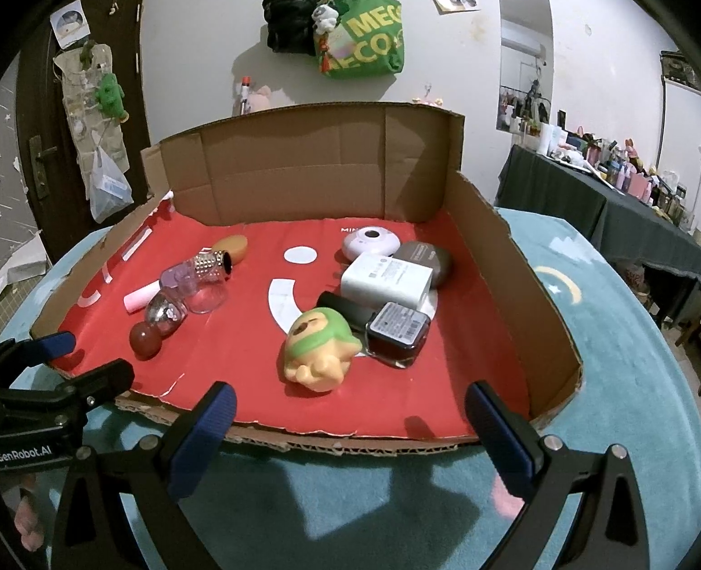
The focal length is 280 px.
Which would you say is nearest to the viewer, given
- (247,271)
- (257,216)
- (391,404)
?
(391,404)

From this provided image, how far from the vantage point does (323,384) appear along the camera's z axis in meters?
0.135

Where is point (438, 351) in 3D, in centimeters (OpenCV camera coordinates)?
(5.8, 4.3, 17.3)

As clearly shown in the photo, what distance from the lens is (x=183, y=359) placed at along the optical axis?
0.538 feet

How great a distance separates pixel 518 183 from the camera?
100.2 centimetres

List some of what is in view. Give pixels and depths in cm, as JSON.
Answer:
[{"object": "pink round case", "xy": [371, 240], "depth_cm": 24.2}, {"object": "dark square bottle", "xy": [396, 333], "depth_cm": 15.8}, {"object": "white charger", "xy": [387, 281], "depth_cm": 19.0}, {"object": "studded gold bottle", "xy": [211, 265], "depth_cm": 21.8}, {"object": "dark red ball cap", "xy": [145, 341], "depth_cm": 15.6}, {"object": "cardboard tray", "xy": [507, 245], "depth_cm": 14.9}]

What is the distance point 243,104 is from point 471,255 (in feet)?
3.805

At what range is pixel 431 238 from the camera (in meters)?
0.283

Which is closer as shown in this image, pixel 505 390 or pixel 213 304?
pixel 505 390

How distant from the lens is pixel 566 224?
352 millimetres

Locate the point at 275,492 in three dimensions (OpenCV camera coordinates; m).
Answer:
(-0.038, 0.102, 0.105)

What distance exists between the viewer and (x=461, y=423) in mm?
131

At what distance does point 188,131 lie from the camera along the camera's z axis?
0.836ft

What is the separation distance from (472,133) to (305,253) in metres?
1.180

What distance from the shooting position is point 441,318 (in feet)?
0.643

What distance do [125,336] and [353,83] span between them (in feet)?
3.941

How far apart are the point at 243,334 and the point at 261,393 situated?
0.169 ft
